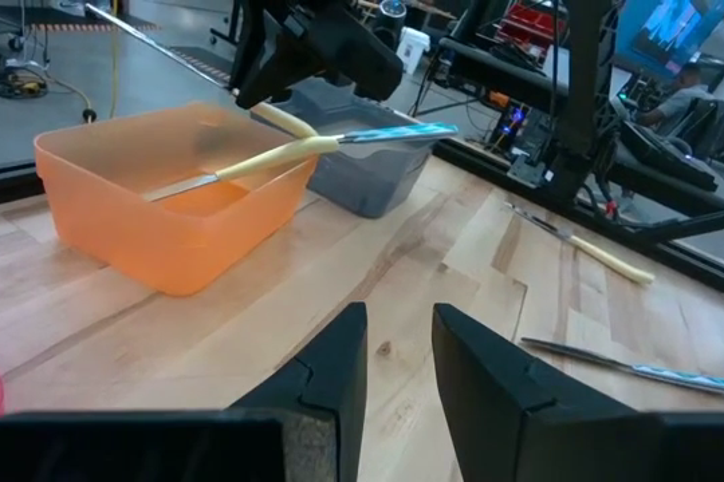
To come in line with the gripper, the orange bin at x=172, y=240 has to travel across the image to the right.
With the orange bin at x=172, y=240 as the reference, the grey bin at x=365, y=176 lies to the right in the picture.
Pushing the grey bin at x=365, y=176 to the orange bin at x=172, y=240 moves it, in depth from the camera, closer
